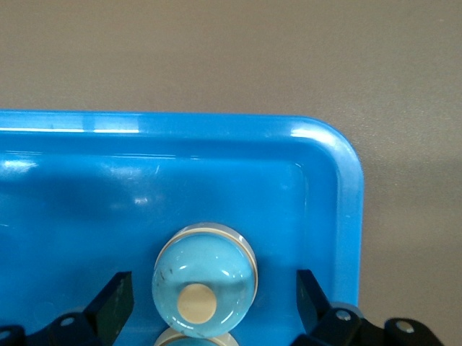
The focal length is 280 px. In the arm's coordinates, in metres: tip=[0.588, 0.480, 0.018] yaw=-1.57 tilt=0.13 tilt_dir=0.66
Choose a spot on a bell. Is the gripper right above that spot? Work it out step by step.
Bell: pixel (205, 280)
Spot straight below the gripper: (214, 275)
Offset right in the image ~ -0.002 m
Offset up in the image ~ 0.006 m
Image right, in the arm's axes = (cos(yaw), sin(yaw)) = (cos(-1.57), sin(-1.57)) = (0.001, -1.000)
Image up, in the arm's axes = (-sin(yaw), cos(yaw)) = (1.000, 0.001)
Move = offset right * image right + offset up * image up = -0.002 * (0.001, -1.000) + 0.006 * (1.000, 0.001) = (0.006, 0.002) m
New position = tip + move = (0.588, 0.480) + (0.006, 0.002) = (0.594, 0.482) m
Length of the move = sqrt(0.006**2 + 0.002**2) = 0.006 m
Lined up (within 0.02 m)? 0.006 < 0.02, so yes
